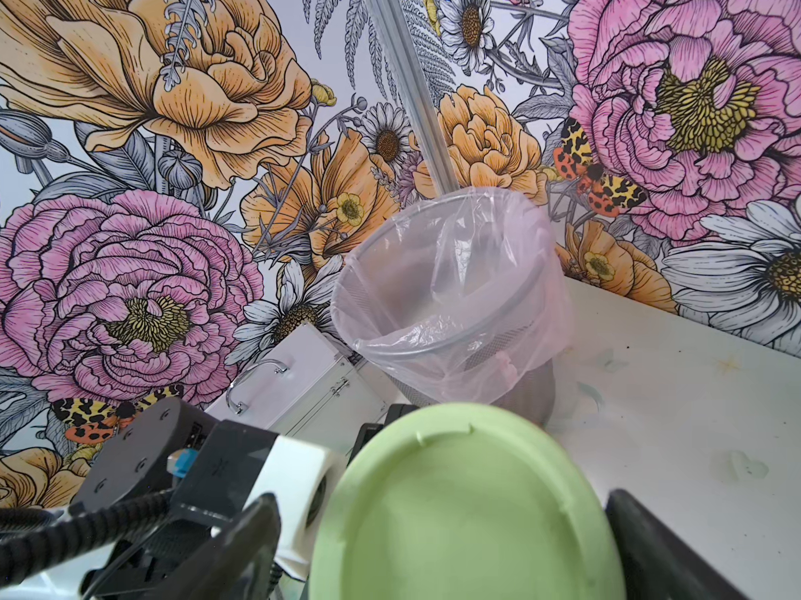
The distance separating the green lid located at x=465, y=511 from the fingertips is 9 mm.
